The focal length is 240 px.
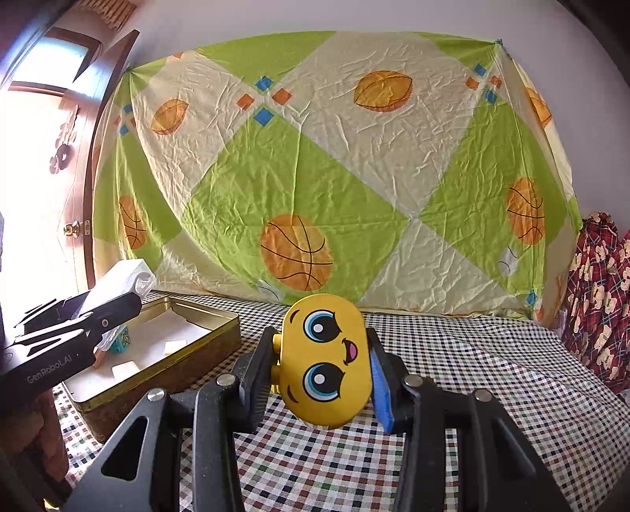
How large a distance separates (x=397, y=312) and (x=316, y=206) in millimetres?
278

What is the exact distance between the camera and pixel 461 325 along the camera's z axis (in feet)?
1.401

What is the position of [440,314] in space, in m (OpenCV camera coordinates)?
(0.265, 0.093, 0.473)

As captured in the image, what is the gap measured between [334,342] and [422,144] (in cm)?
47.9

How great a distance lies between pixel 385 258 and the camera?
0.469 metres

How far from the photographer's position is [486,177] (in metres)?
0.403

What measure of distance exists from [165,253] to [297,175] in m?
0.407

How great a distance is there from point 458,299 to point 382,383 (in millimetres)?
470

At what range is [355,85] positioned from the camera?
0.411 metres

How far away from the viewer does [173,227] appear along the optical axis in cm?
54.5

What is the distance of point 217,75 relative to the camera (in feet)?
1.432

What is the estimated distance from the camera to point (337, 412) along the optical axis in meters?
0.080

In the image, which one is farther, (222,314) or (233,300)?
(233,300)

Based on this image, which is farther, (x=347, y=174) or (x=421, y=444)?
(x=347, y=174)

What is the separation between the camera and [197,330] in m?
0.381

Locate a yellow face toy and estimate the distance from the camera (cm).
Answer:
(325,358), 9.5 cm

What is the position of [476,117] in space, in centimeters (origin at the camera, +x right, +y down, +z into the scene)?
(36.2, -35.0, 37.9)

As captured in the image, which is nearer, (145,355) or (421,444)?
(421,444)
